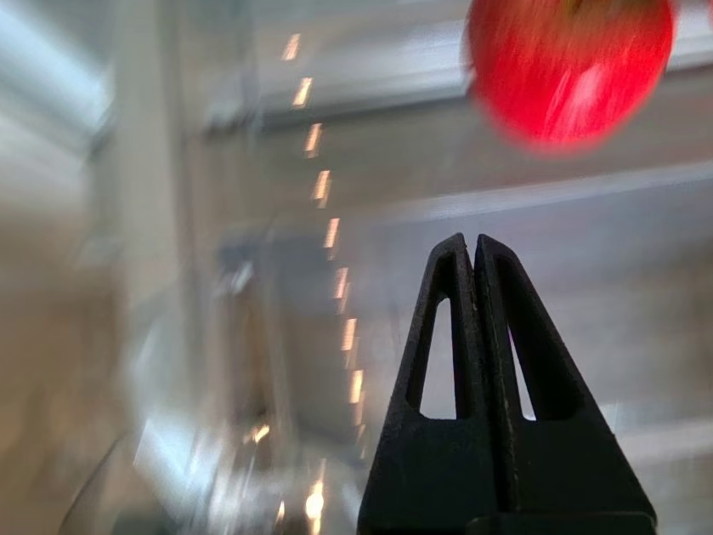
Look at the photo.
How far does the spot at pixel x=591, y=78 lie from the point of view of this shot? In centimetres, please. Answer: The camera is 17.5 cm from the spot at pixel x=591, y=78.
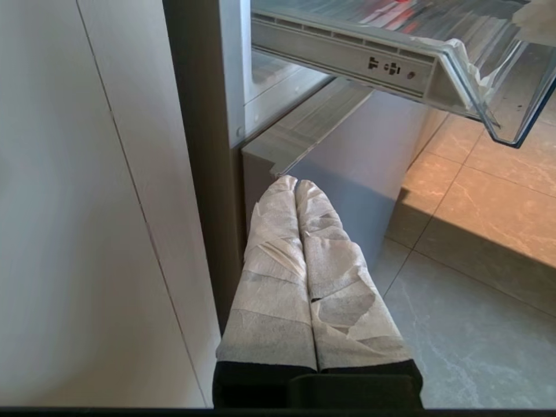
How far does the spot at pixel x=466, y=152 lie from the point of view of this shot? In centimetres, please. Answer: The camera is 165.0 cm from the spot at pixel x=466, y=152.
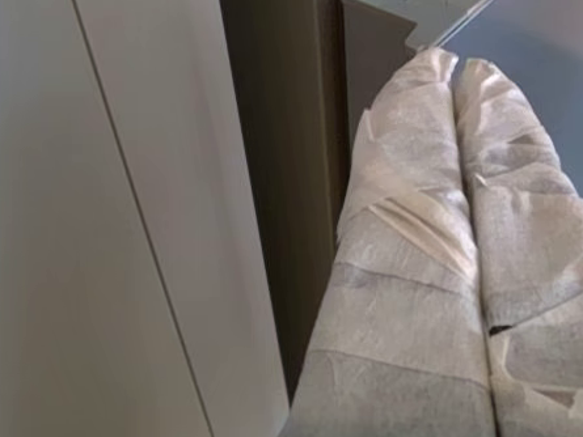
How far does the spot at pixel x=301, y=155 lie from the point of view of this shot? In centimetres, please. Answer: The camera is 43.6 cm from the spot at pixel x=301, y=155.
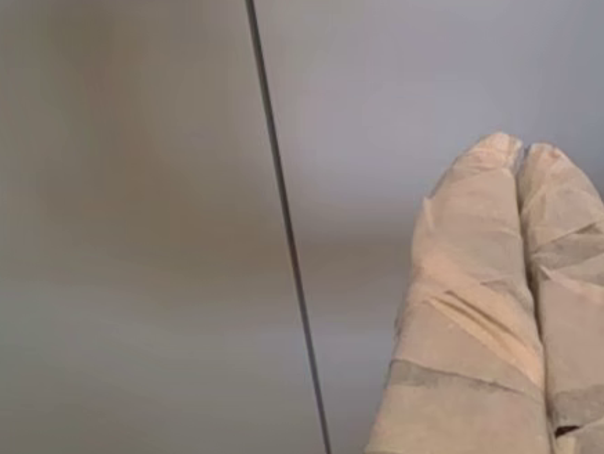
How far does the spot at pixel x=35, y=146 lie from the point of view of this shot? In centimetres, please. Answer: The camera is 55.9 cm from the spot at pixel x=35, y=146.
